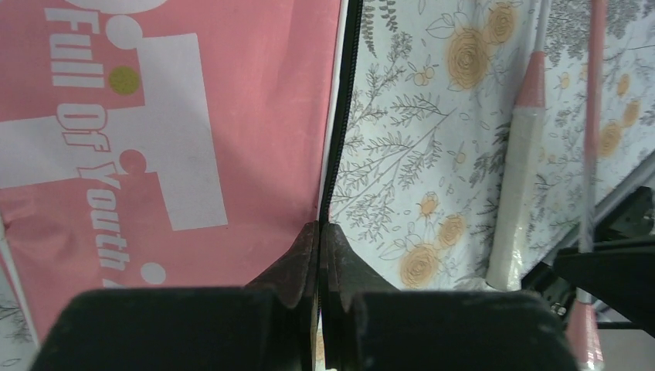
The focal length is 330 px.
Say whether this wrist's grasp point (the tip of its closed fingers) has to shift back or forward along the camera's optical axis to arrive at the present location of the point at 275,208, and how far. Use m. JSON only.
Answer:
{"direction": "forward", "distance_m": 0.037}

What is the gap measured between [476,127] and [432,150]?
0.05m

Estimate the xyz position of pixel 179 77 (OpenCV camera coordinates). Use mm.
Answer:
(-75, -56, 165)

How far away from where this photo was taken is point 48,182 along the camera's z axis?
162 mm

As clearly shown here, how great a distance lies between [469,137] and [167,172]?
0.23 meters

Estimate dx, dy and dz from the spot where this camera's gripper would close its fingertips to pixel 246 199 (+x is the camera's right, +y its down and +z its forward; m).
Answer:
(-0.044, -0.013, 0.035)

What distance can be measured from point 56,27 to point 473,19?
0.26 metres

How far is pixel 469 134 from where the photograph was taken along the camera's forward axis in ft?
0.89

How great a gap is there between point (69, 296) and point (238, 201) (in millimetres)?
102

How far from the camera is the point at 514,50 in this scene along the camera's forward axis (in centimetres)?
27.1

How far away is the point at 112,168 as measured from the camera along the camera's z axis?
169 millimetres

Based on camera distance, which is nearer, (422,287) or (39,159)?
(39,159)

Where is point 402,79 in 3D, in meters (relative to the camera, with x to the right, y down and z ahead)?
(0.052, -0.078, 0.236)

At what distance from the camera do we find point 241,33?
0.542ft

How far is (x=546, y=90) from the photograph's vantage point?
297mm

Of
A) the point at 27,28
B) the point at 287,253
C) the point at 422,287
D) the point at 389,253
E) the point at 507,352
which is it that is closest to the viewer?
the point at 507,352

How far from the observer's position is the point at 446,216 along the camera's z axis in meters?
0.28

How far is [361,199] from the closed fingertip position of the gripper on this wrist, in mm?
100

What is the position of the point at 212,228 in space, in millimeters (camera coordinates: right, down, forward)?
(-65, 22, 185)

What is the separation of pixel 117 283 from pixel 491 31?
30.9 cm

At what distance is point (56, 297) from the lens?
17.4 centimetres

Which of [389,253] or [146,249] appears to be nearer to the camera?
[146,249]

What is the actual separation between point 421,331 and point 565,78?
361 millimetres

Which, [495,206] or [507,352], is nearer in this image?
[507,352]

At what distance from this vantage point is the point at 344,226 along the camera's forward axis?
24.5 centimetres

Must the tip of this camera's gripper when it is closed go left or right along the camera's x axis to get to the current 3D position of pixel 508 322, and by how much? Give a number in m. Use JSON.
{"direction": "right", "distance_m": 0.020}

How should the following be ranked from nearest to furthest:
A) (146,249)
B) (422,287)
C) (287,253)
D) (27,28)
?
(287,253) < (27,28) < (146,249) < (422,287)
